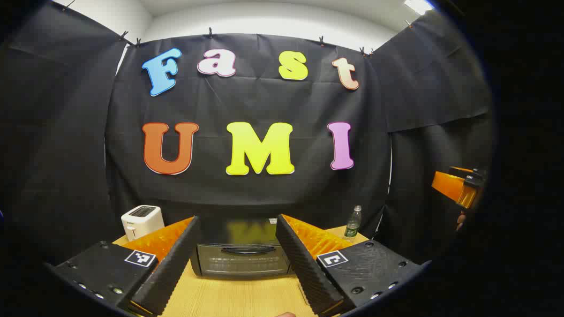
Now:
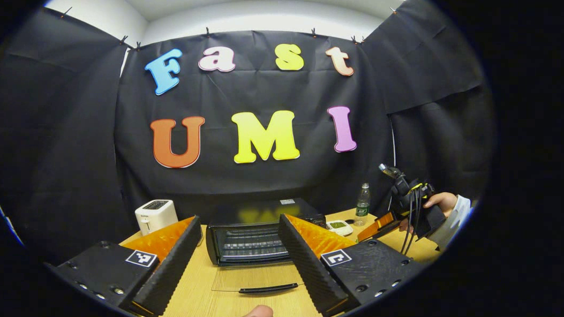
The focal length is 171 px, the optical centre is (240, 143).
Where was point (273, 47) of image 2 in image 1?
[277, 54]
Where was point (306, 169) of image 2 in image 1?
[299, 185]
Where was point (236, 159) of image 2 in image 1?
[228, 171]
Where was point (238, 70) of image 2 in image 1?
[238, 76]
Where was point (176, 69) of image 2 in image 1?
[173, 70]
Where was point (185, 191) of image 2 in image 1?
[173, 199]
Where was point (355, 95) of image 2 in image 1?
[358, 111]
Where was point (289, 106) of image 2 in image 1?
[288, 119]
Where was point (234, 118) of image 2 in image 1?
[229, 127]
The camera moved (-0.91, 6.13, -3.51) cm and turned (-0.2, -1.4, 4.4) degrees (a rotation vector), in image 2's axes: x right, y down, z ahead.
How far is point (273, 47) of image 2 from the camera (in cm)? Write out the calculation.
Match in image 1: (277, 54)
Lens distortion: too large to triangulate
Depth by eye ≈ 96.6 cm
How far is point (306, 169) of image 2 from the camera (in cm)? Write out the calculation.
Match in image 1: (299, 185)
Lens distortion: too large to triangulate
Depth by eye ≈ 84.7 cm
